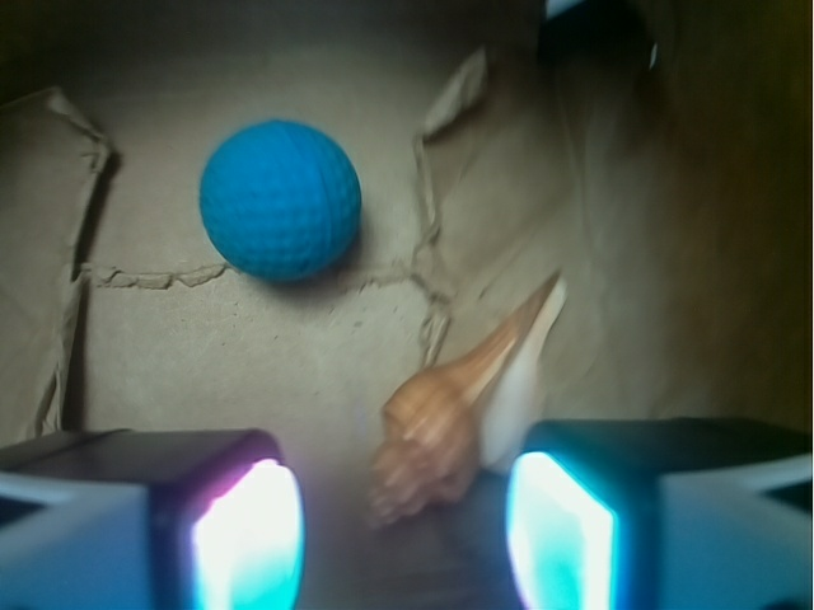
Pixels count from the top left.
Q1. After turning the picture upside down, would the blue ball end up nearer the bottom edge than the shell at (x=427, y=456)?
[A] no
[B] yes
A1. B

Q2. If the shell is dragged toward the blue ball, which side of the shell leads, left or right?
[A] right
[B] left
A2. B

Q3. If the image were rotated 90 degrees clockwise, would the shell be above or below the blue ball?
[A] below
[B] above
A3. A

